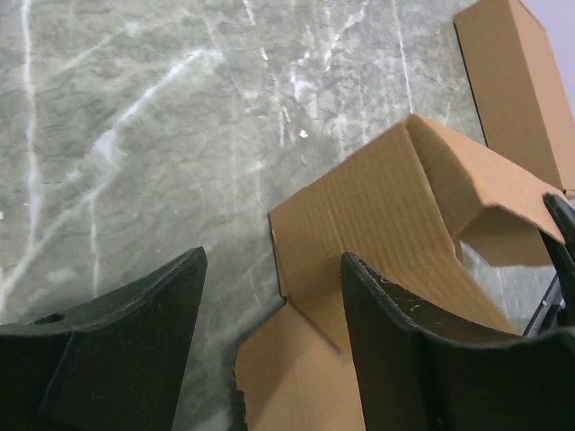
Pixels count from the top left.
Compute the depth of the surface at <47, 85> in camera coordinates.
approximately 14.2 cm

Depth estimate for the surface at <319, 250>, please.
approximately 16.7 cm

is the surface at <562, 127> further away than 90 cm from cam
Answer yes or no.
no

The surface at <526, 287> is it farther from camera than the surface at <211, 288>? Answer yes or no.
yes

What's the distance to the surface at <146, 353> from the camera position?
approximately 9.1 cm

